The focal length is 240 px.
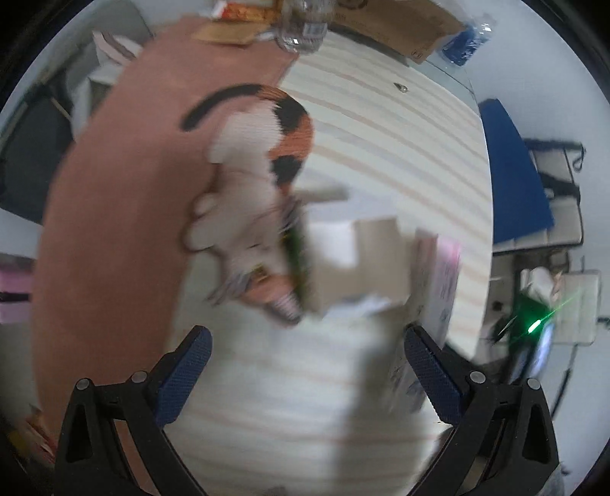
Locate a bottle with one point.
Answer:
[300, 27]

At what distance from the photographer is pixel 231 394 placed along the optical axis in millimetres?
249

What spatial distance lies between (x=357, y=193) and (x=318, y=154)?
79mm

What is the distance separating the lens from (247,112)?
299 millimetres

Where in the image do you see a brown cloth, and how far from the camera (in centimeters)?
(115, 213), 23.8 centimeters

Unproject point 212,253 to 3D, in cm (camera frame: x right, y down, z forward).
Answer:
(-11.5, -0.9, 26.4)

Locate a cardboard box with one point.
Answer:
(393, 22)

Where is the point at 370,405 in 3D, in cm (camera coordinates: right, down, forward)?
(8.6, 20.9, 28.8)

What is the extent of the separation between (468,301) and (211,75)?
24.17 inches

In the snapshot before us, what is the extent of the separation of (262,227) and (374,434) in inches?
13.63

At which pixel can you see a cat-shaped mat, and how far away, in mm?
(262, 168), 292 mm

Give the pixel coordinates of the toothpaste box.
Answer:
(438, 289)

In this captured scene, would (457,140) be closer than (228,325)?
No

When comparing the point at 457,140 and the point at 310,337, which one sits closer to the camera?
the point at 310,337

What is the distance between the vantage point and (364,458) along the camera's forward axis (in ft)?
0.902

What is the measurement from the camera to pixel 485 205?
394mm

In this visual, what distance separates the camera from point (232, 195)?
278mm

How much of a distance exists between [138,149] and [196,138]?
0.313 ft

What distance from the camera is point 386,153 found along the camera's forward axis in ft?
1.123

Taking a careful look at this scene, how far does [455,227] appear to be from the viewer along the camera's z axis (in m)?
0.361

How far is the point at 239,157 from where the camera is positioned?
287 millimetres
